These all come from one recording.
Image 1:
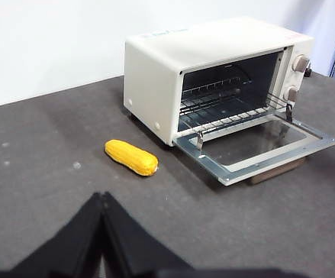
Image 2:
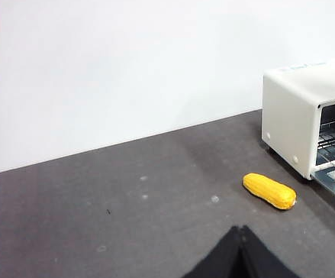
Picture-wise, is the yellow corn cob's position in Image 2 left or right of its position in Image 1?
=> right
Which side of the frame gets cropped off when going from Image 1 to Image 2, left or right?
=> right
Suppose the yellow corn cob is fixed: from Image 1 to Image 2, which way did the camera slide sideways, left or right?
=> left
